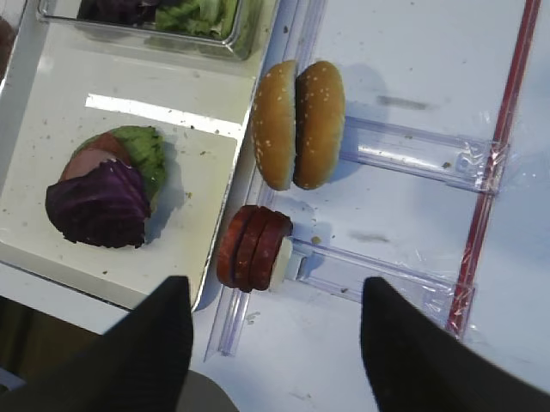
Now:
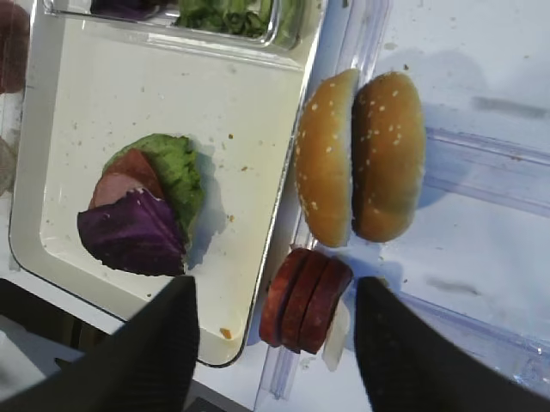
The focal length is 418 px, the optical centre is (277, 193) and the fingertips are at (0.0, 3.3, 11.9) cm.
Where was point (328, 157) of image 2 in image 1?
[279, 104]
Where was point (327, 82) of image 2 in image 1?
[277, 64]
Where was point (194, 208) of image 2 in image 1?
[158, 184]
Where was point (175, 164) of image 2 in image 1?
[143, 146]
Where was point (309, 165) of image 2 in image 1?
[264, 112]
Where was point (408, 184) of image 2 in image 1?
[334, 128]
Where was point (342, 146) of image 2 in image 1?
[289, 96]
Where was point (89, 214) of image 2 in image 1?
[60, 185]
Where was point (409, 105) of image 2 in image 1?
[333, 76]
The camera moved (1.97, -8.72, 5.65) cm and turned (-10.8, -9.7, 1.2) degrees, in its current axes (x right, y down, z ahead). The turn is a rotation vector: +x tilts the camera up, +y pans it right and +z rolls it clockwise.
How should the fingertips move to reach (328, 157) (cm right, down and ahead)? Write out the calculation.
In image 1: (279, 104)
Lens distortion: small
Without the rotation = (279, 104) rotated by (10.8, 9.7, -1.2) degrees = (350, 14)
Disparity in y = 14 - 157 = -143 px
Pixels from centre = 14 - 193 = -179 px
Depth = (focal length × move down - pixels from centre × move ahead) / disparity = (418 × (-8.72) - (-179) × 5.65) / (-143) = (-3644.96 - (-1011.35)) / (-143) = -2633.61 / (-143) = 18.4 cm
Right of the camera = (x - centre x) × depth / focal length = (328 - 277) × 18.4 / 418 = 2.2 cm
Down from the camera = (y - centre y) × depth / focal length = (157 - 193) × 18.4 / 418 = -1.6 cm
From the fingertips = (right, down, depth) - fingertips = (2.2, -1.6, 18.4) - (0.0, 3.3, 11.9) = (2.2, -4.9, 6.5) cm
Would the fingertips close on that exact spot? no
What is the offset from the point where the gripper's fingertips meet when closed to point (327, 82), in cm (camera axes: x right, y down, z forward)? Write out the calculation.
In image 1: (277, 64)
Lens distortion: small
Without the rotation = (277, 64) rotated by (10.8, 9.7, -1.2) degrees = (348, -32)
Disparity in y = -32 - 82 = -114 px
Pixels from centre = -32 - 193 = -225 px
Depth = (focal length × move down - pixels from centre × move ahead) / disparity = (418 × (-8.72) - (-225) × 5.65) / (-114) = (-3644.96 - (-1271.25)) / (-114) = -2373.71 / (-114) = 20.8 cm
Right of the camera = (x - centre x) × depth / focal length = (327 - 277) × 20.8 / 418 = 2.5 cm
Down from the camera = (y - centre y) × depth / focal length = (82 - 193) × 20.8 / 418 = -5.5 cm
From the fingertips = (right, down, depth) - fingertips = (2.5, -5.5, 20.8) - (0.0, 3.3, 11.9) = (2.5, -8.8, 8.9) cm
Would the fingertips close on that exact spot? no
